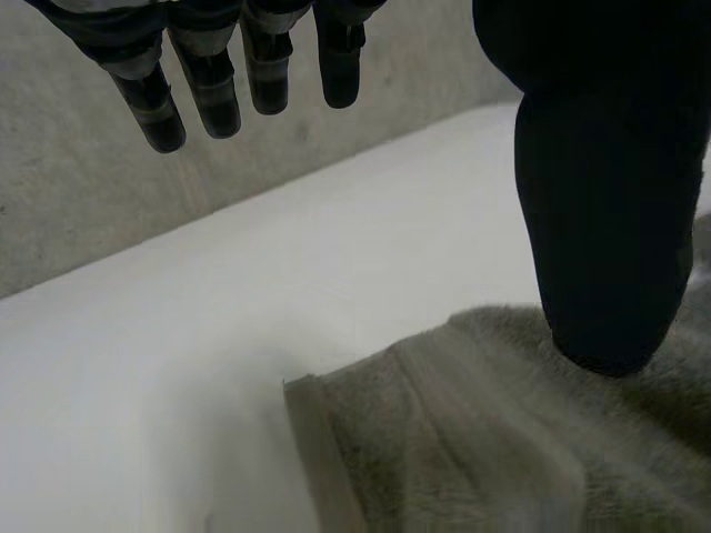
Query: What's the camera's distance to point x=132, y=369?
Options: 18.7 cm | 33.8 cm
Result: 33.8 cm
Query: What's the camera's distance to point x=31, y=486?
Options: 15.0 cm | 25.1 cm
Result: 25.1 cm
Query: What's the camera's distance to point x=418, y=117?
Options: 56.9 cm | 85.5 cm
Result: 85.5 cm
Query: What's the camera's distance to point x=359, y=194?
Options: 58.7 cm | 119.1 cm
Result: 58.7 cm
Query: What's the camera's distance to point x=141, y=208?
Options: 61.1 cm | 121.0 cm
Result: 61.1 cm
